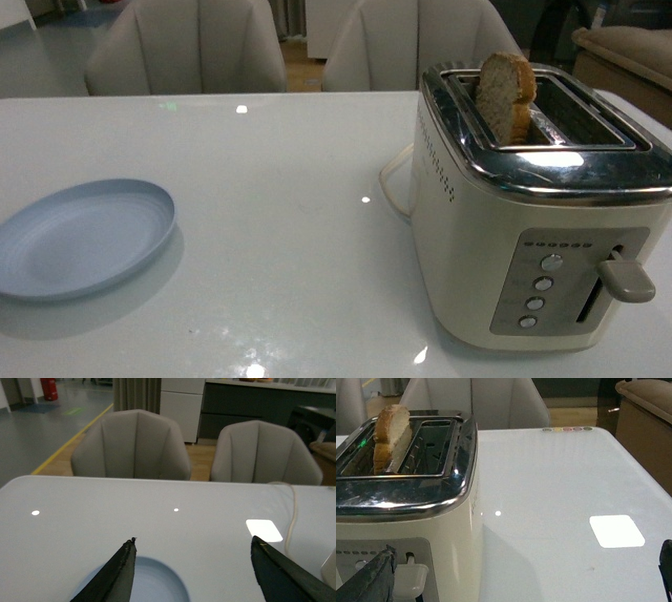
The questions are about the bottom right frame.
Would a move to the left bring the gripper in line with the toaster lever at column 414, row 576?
yep

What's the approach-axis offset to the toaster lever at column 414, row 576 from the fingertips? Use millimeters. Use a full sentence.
The forward distance from the fingertips along the gripper's pointing direction to the toaster lever at column 414, row 576 is 101 mm.

